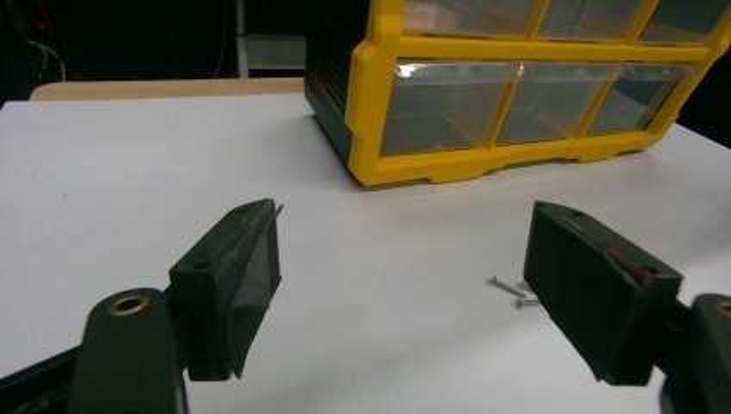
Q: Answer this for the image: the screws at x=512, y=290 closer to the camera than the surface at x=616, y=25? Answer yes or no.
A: yes
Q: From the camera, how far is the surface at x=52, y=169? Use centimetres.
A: About 27.4 centimetres from the camera.
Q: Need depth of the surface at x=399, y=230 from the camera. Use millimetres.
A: Roughly 280 millimetres from the viewpoint.
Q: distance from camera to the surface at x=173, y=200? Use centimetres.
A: Approximately 26.8 centimetres.
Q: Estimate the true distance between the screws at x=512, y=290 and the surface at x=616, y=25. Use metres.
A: Just about 0.251 metres.
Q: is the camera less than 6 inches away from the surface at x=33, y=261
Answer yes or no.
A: no
